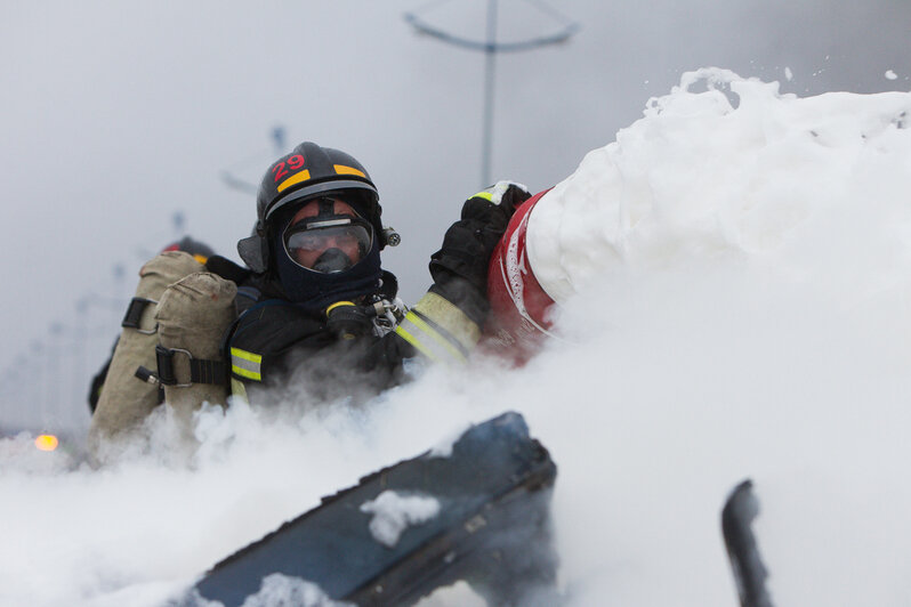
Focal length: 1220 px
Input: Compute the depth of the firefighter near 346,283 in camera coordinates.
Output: 2.4 metres
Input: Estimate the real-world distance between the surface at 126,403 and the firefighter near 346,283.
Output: 0.5 metres
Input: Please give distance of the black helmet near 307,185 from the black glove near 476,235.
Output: 0.4 metres
